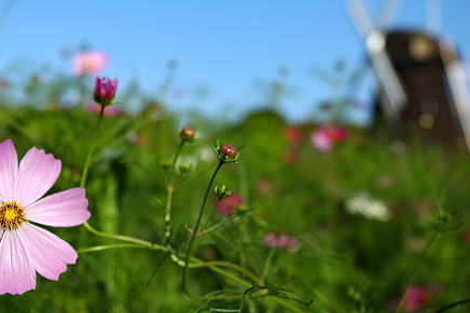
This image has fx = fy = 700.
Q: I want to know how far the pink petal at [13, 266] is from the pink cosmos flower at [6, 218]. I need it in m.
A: 0.023 m
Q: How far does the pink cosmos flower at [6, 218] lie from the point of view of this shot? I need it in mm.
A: 331 mm
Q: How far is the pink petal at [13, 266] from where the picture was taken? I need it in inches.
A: 12.6 in
